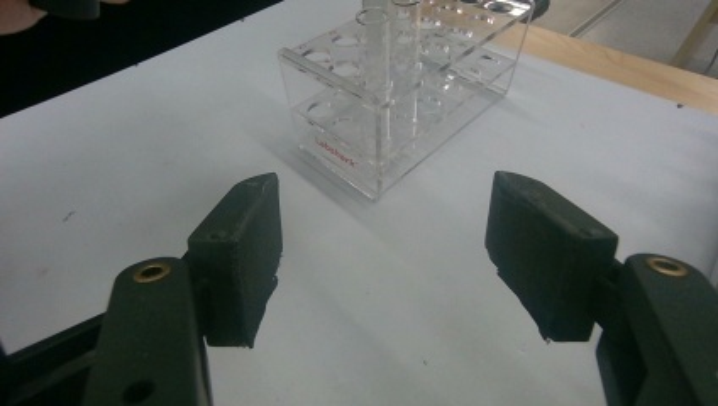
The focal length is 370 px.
Which of the spot at pixel (149, 127) or the spot at pixel (254, 374) is the shorter distance from the camera? the spot at pixel (254, 374)
If I'm looking through this camera, how far away is the spot at pixel (459, 188), in mm? about 237 millimeters
closest to cam between the spot at pixel (688, 132) and the spot at pixel (115, 269)? the spot at pixel (115, 269)
Which is the closer of the two, the spot at pixel (171, 269) or the spot at pixel (442, 354)? the spot at pixel (171, 269)
I'd like to know the distance between the spot at pixel (149, 127) and the spot at pixel (115, 269). Use mm. about 131 millimeters
